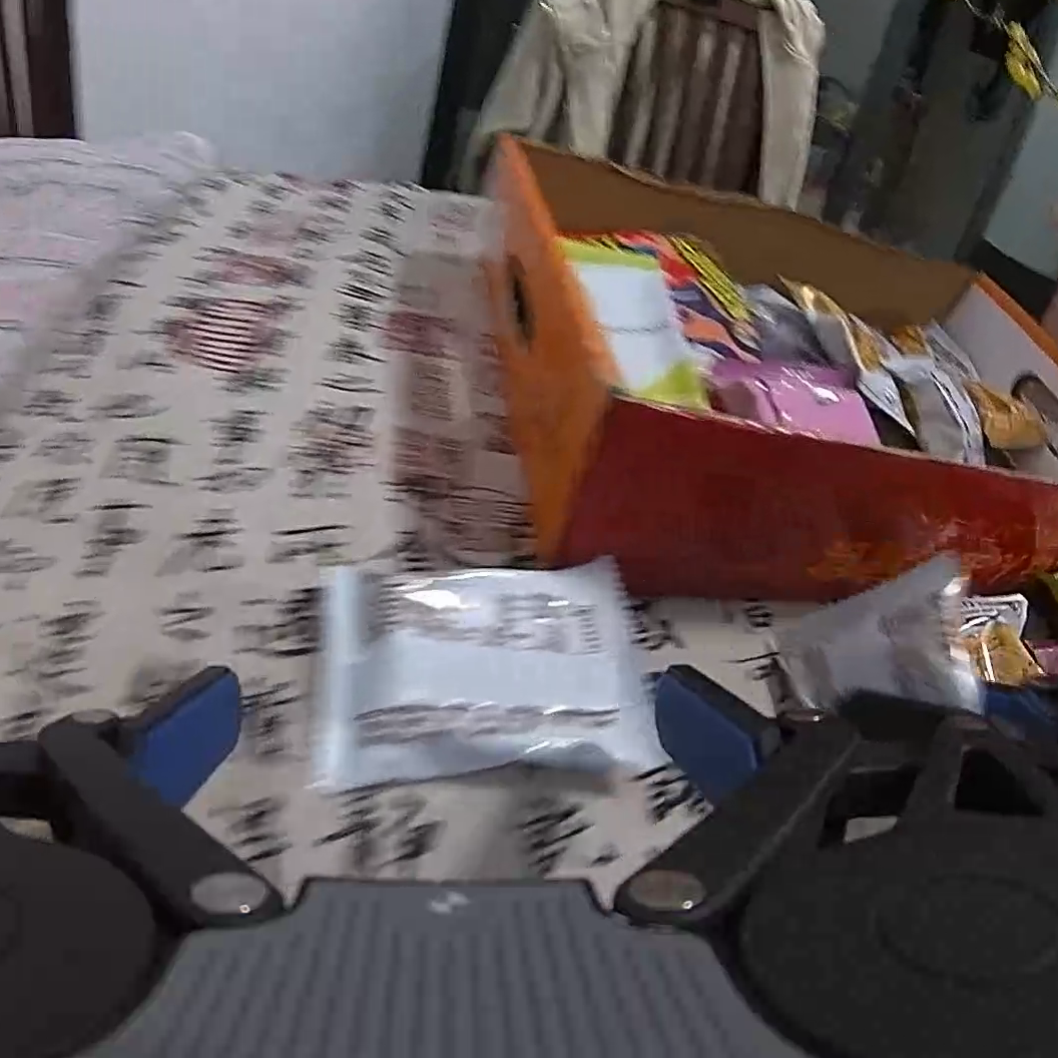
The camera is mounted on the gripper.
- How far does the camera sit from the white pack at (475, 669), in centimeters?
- approx. 17.5 cm
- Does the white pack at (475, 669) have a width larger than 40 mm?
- yes
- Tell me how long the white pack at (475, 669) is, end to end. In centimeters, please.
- approx. 8.3 cm
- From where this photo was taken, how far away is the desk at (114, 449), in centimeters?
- approx. 22.8 cm
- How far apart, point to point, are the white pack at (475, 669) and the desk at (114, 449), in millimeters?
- approx. 139 mm
